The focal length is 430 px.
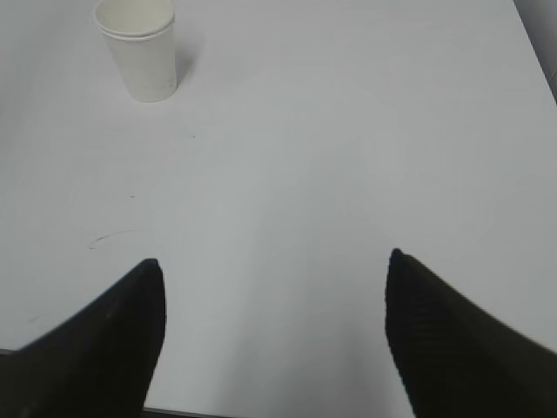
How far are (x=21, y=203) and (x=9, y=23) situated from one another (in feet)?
0.93

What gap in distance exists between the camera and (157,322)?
0.366 ft

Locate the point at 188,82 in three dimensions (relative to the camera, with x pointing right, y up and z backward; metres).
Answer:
(-0.103, 0.125, -0.481)

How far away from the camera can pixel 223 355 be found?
30.5cm

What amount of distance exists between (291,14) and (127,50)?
25.6cm

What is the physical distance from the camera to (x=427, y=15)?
58.7cm

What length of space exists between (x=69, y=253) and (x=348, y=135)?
282mm

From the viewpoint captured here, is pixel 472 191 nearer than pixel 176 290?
No

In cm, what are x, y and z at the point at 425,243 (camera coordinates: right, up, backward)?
(12.5, -4.3, -36.9)

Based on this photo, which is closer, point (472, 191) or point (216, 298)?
point (216, 298)

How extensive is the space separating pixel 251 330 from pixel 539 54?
1.769 feet

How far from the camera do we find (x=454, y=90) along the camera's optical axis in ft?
1.62

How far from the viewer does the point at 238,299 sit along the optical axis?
1.085 ft

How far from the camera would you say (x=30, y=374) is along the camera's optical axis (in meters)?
0.07

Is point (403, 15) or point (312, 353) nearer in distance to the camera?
point (312, 353)

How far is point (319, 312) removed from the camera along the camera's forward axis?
0.33 m

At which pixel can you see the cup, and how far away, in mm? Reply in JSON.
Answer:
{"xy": [139, 48], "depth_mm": 400}

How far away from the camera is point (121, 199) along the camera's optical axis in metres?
0.38
